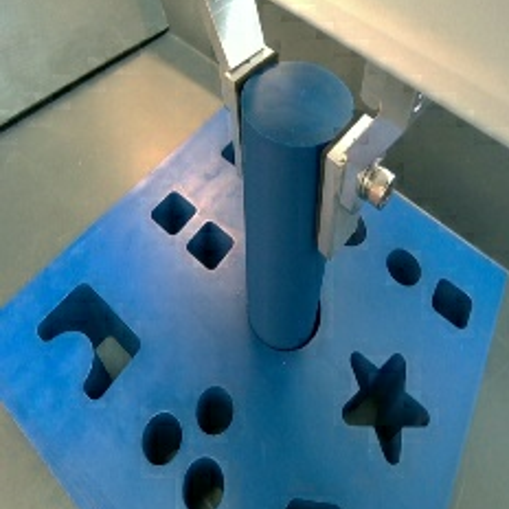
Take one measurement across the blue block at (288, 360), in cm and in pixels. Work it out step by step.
Actual size ≈ 25.0 cm
Endpoints: (22, 291), (473, 408)
Size in pixels = √((473 - 22)² + (408 - 291)²) = 466 px
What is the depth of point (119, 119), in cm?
33.6
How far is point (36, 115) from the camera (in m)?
0.330
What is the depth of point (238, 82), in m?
0.122
